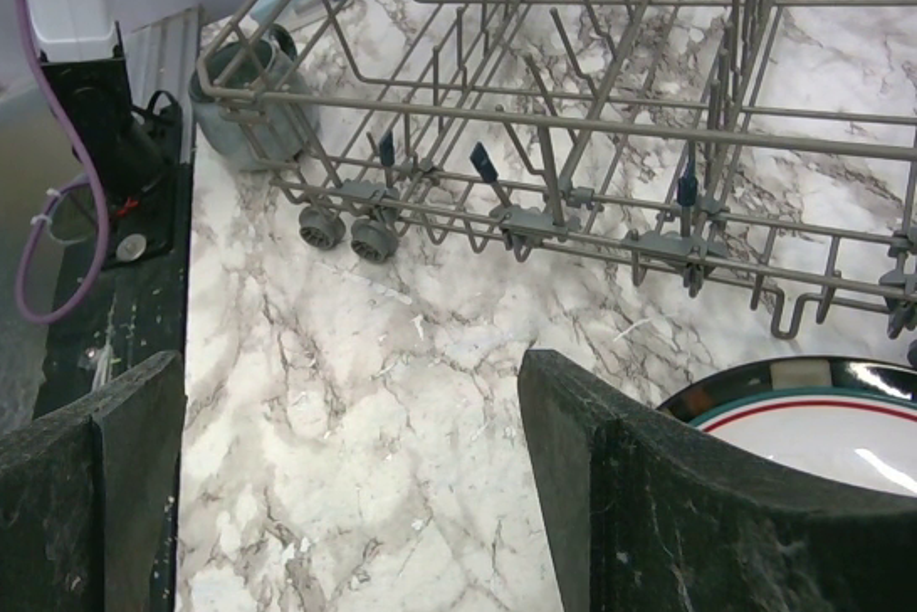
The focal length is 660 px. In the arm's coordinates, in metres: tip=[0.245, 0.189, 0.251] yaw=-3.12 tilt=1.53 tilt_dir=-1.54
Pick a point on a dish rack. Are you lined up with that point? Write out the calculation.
Dish rack: pixel (534, 116)
Going straight down, the gripper lands at: (501, 590)
Offset right in the image ≈ 0.057 m
Offset up in the image ≈ 0.152 m
Image right, in the arm's axes = (cos(yaw), sin(yaw)) = (cos(-3.12), sin(-3.12)) = (-1.000, -0.022)
Image up, in the arm's axes = (-sin(yaw), cos(yaw)) = (0.022, -1.000)
Move = offset right · image right + offset up · image up = 0.057 · (-1.000, -0.022) + 0.152 · (0.022, -1.000) = (-0.054, -0.153) m
Goal = tip + move = (0.245, 0.189) + (-0.054, -0.153) = (0.191, 0.036) m
Length of the move = √((-0.054)² + (-0.153)²) = 0.162 m
Lined up (within 0.02 m)? 0.162 ≥ 0.02, so no
